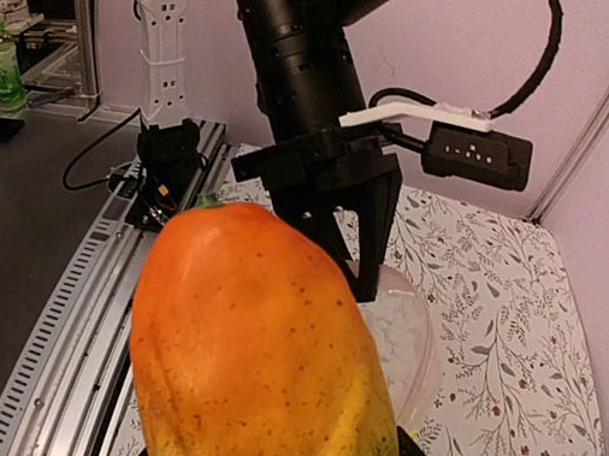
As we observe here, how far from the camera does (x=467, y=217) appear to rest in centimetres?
77.3

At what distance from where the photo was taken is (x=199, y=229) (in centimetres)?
6.8

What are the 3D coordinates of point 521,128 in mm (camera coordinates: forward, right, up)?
(735, 440, 201)

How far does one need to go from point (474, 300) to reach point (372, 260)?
478 millimetres

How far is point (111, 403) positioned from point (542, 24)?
871 millimetres

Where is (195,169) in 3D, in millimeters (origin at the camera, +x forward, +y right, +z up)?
(690, -188, 103)

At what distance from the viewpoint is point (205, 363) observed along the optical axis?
0.059 metres

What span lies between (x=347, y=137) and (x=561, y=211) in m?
0.809

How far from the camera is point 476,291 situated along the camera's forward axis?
0.640 m

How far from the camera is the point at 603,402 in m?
0.521

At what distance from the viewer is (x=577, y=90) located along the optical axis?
2.139 feet

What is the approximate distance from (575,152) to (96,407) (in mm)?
951

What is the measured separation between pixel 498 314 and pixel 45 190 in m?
0.790

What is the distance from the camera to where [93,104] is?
30.26 inches

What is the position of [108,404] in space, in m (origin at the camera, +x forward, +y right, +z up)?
(0.407, -0.224, -0.205)

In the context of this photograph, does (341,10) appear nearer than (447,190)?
Yes

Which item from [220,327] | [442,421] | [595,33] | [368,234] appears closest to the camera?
[220,327]

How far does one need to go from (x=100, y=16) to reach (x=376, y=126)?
2.310 feet

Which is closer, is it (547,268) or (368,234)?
(368,234)

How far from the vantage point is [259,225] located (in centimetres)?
7.1

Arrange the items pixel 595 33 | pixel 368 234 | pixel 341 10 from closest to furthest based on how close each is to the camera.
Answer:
pixel 341 10
pixel 368 234
pixel 595 33

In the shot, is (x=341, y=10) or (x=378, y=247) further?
(x=378, y=247)

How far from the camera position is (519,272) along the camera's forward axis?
698 millimetres
